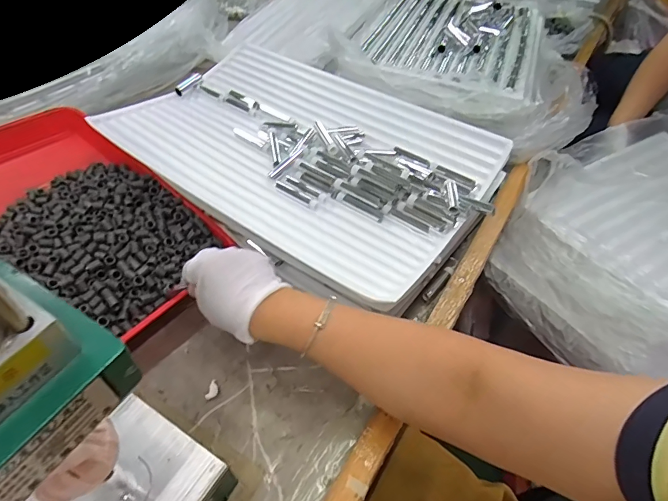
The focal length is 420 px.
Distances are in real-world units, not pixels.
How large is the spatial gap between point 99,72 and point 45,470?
77.7 centimetres

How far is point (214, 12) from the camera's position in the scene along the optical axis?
100.8 centimetres

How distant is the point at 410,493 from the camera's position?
454 mm

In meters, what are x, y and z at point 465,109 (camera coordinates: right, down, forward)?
(0.213, -0.229, 0.675)

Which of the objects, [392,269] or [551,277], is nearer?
[392,269]

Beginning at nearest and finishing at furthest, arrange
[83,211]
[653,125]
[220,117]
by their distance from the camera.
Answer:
[83,211]
[220,117]
[653,125]

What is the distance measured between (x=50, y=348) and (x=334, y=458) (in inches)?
12.00

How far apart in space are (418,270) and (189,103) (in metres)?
0.46

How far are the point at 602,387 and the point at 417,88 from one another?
576mm

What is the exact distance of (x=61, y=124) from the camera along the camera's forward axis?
0.64 metres

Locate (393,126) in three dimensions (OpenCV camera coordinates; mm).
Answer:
(87, -182, 611)

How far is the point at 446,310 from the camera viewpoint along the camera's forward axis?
1.652 ft

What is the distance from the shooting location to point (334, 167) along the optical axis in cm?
53.7

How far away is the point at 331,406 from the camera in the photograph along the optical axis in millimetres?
443

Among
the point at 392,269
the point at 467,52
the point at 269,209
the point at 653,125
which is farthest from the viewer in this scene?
the point at 653,125

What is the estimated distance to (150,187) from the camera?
0.58 metres

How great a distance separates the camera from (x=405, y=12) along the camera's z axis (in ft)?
2.88

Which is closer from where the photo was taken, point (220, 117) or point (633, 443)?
point (633, 443)

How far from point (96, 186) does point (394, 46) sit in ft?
1.85

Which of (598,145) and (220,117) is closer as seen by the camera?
(220,117)

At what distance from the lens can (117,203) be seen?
1.829 feet

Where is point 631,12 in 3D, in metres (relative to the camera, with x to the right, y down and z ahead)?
(1.014, -0.812, 1.424)

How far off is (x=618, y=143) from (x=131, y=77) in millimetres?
968
